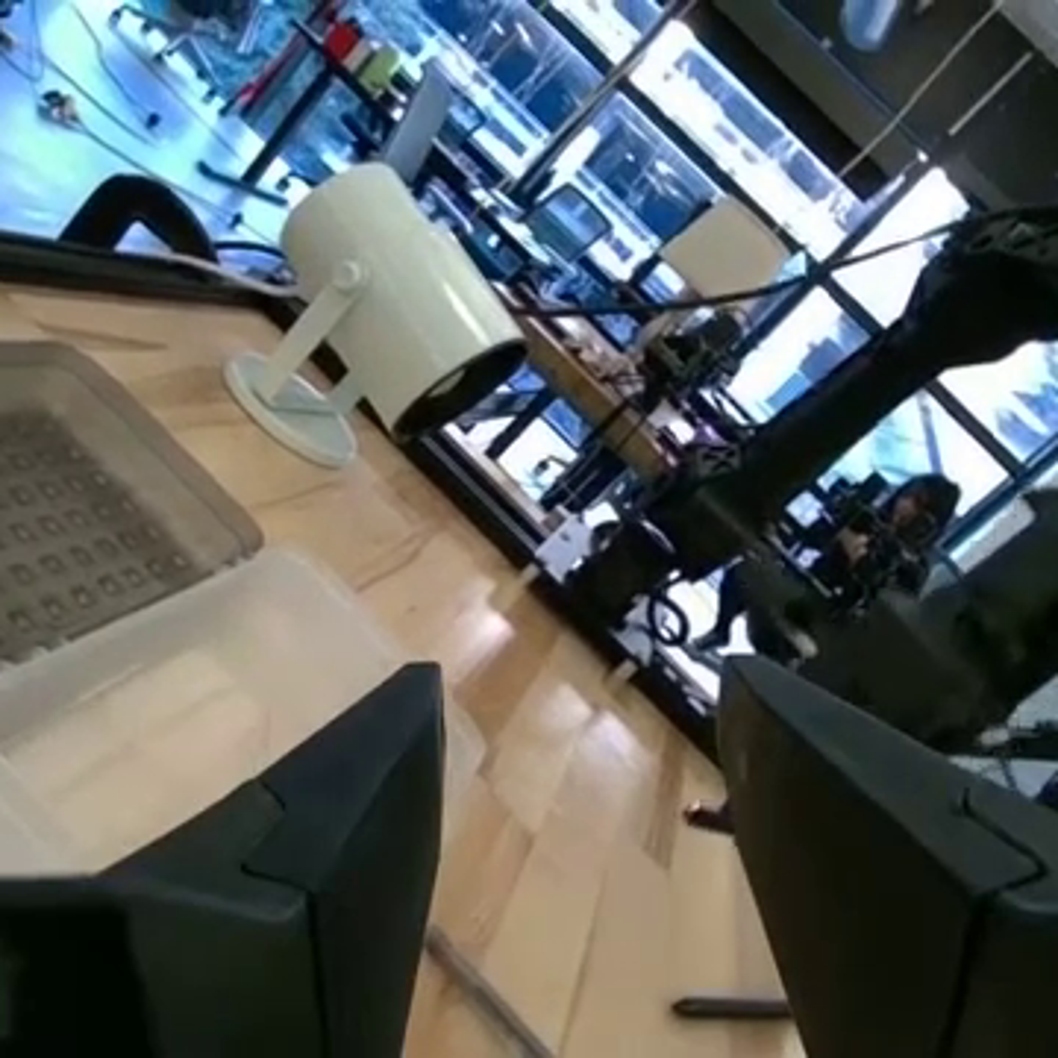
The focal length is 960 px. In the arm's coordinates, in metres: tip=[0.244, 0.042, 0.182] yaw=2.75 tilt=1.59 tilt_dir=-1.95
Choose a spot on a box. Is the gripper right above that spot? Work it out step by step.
Box: pixel (177, 706)
Going straight down, the gripper lands: below the image
Gap right in the image ≈ -0.015 m
Gap up in the image ≈ 0.215 m
Image right, in the arm's axes = (cos(yaw), sin(yaw)) = (cos(2.75), sin(2.75)) = (-0.924, 0.382)
Image up, in the arm's axes = (-sin(yaw), cos(yaw)) = (-0.382, -0.924)
Move = gap right * image right + gap up * image up = -0.015 * (-0.924, 0.382) + 0.215 * (-0.382, -0.924) = (-0.068, -0.204) m
New position = tip + move = (0.244, 0.042) + (-0.068, -0.204) = (0.176, -0.162) m
Length of the move = sqrt((-0.068)^2 + (-0.204)^2) = 0.215 m
Lined up (within 0.02 m)? 0.215 >= 0.02, so no
